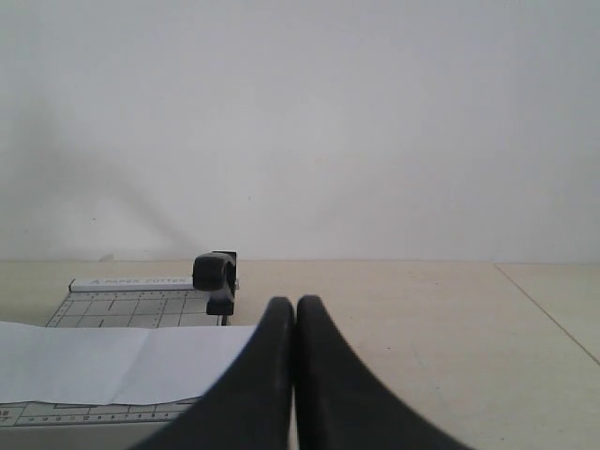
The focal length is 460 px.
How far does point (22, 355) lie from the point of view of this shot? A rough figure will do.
That's 43 centimetres.
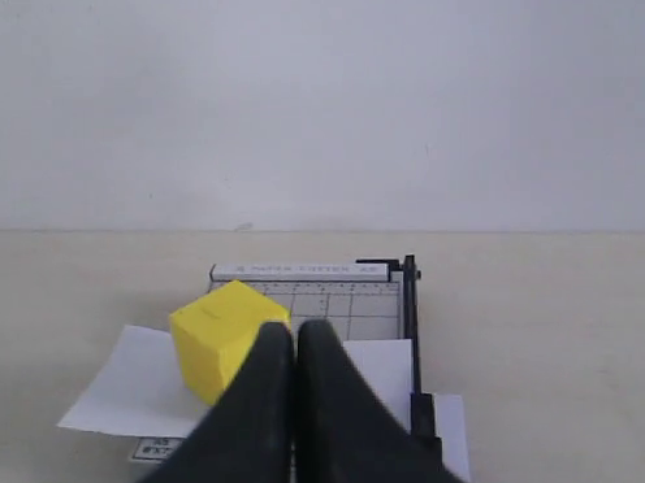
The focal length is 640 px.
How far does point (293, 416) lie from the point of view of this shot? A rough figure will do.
That's 10 centimetres.
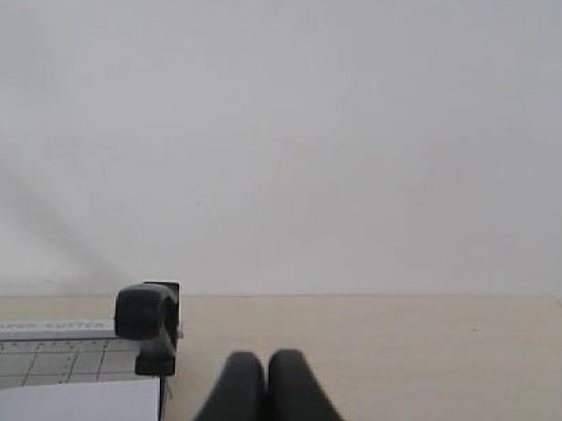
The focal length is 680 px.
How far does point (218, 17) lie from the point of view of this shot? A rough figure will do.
That's 60 centimetres.
